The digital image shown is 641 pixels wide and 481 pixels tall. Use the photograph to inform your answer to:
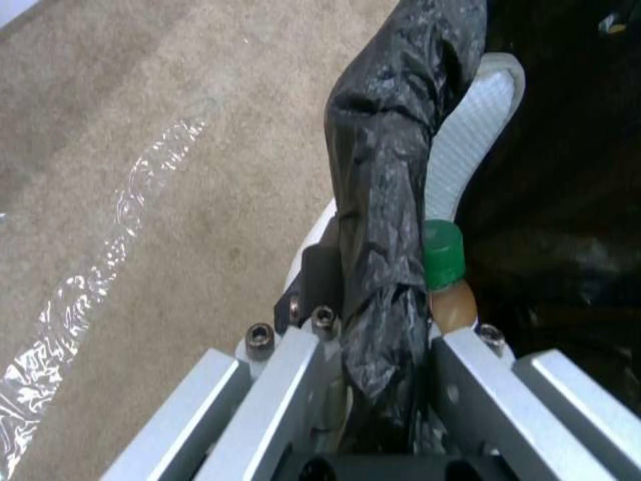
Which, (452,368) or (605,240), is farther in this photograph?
(605,240)

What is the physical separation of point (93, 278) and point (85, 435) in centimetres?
12.7

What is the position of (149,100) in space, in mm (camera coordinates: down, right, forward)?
(-154, -251, 478)

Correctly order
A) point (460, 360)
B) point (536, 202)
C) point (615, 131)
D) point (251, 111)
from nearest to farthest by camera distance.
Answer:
point (460, 360), point (615, 131), point (536, 202), point (251, 111)

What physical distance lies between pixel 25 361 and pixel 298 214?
346 millimetres

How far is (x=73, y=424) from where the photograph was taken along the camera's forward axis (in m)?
0.33

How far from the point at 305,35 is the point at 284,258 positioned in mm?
389

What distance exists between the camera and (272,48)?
2.036ft

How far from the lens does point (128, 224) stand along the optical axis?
16.13 inches

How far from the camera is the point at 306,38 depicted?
0.67 meters

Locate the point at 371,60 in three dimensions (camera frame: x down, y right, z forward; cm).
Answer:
(-4.5, 1.7, 10.9)

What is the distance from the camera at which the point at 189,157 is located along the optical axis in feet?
1.55

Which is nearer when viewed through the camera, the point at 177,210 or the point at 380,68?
the point at 380,68

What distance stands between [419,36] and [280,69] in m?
0.54

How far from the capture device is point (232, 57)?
0.57 metres

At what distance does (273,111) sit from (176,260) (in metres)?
0.26

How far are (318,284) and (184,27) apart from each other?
570 millimetres

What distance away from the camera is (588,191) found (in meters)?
0.18

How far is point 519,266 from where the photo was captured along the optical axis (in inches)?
8.45

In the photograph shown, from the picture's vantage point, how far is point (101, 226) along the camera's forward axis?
39.8cm

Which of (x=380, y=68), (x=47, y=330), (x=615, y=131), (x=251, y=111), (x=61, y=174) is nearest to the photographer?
(x=380, y=68)

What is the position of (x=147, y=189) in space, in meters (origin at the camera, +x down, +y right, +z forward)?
(-0.051, -0.230, 0.434)
